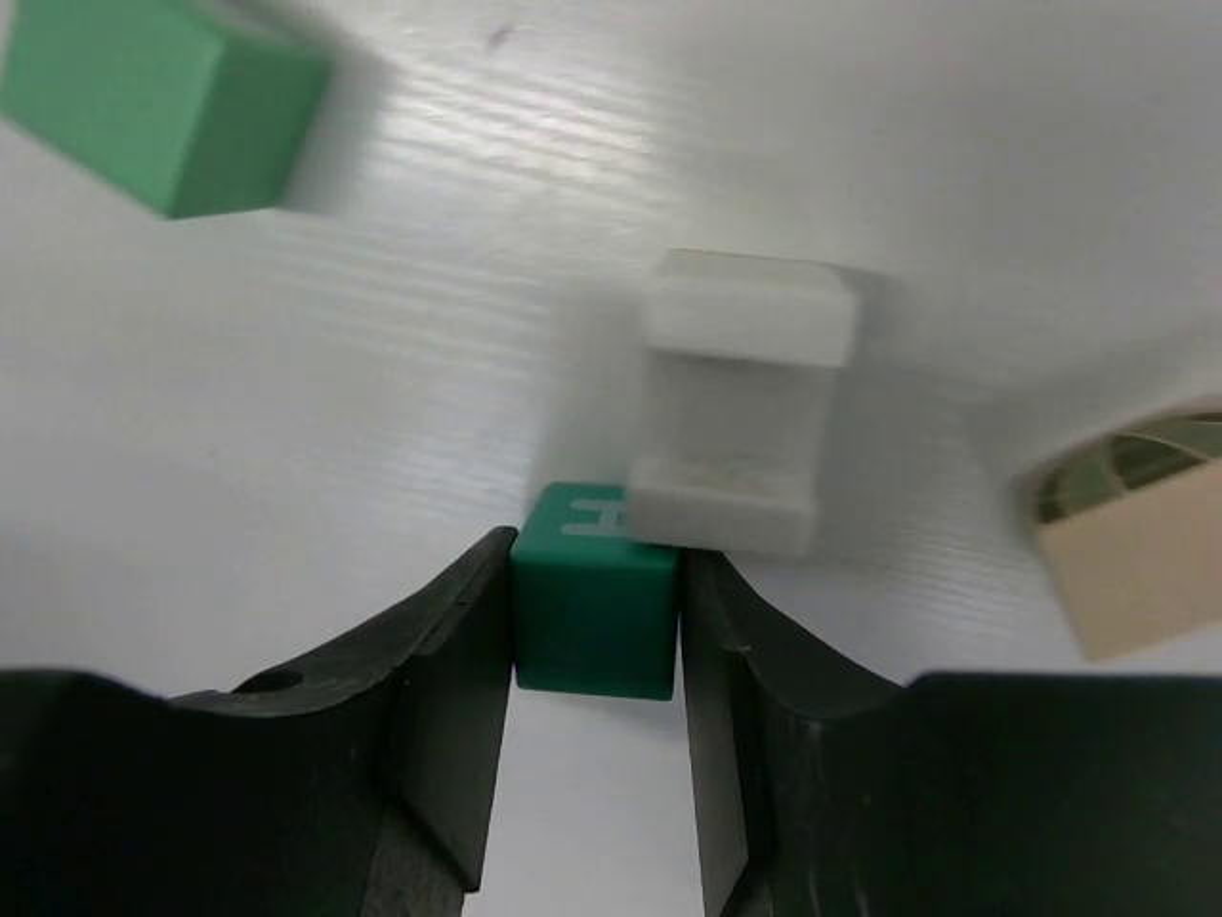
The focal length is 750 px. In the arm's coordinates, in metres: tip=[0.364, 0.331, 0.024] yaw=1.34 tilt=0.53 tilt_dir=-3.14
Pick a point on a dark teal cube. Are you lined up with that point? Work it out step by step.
Dark teal cube: pixel (596, 618)
Spot straight below the gripper: (598, 549)
Error right in the image ~ 0.004 m
Error up in the image ~ -0.002 m
Image right, in the arm's axes = (cos(yaw), sin(yaw)) = (cos(1.34), sin(1.34)) = (0.229, 0.973)
Image up, in the arm's axes = (-sin(yaw), cos(yaw)) = (-0.973, 0.229)
Move = error right * image right + error up * image up = 0.004 * (0.229, 0.973) + (-0.002) * (-0.973, 0.229) = (0.003, 0.003) m
Goal = tip + move = (0.364, 0.331) + (0.003, 0.003) = (0.367, 0.334) m
Length of the move = sqrt(0.003**2 + 0.003**2) = 0.004 m
Lined up (within 0.02 m)? 0.004 < 0.02, so yes
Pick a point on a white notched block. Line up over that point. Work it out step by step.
White notched block: pixel (736, 411)
Spot straight below the gripper: (598, 549)
Error right in the image ~ 0.025 m
Error up in the image ~ 0.033 m
Image right, in the arm's axes = (cos(yaw), sin(yaw)) = (cos(1.34), sin(1.34)) = (0.229, 0.973)
Image up, in the arm's axes = (-sin(yaw), cos(yaw)) = (-0.973, 0.229)
Move = error right * image right + error up * image up = 0.025 * (0.229, 0.973) + 0.033 * (-0.973, 0.229) = (-0.026, 0.032) m
Goal = tip + move = (0.364, 0.331) + (-0.026, 0.032) = (0.338, 0.363) m
Length of the move = sqrt((-0.026)**2 + 0.032**2) = 0.041 m
Lined up already (within 0.02 m)? 0.041 >= 0.02, so no
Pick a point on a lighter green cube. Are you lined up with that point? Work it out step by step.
Lighter green cube: pixel (165, 94)
Spot straight below the gripper: (598, 549)
Error right in the image ~ -0.057 m
Error up in the image ~ 0.080 m
Image right, in the arm's axes = (cos(yaw), sin(yaw)) = (cos(1.34), sin(1.34)) = (0.229, 0.973)
Image up, in the arm's axes = (-sin(yaw), cos(yaw)) = (-0.973, 0.229)
Move = error right * image right + error up * image up = -0.057 * (0.229, 0.973) + 0.080 * (-0.973, 0.229) = (-0.091, -0.037) m
Goal = tip + move = (0.364, 0.331) + (-0.091, -0.037) = (0.273, 0.294) m
Length of the move = sqrt((-0.091)**2 + (-0.037)**2) = 0.098 m
Lined up (within 0.02 m)? 0.098 >= 0.02, so no
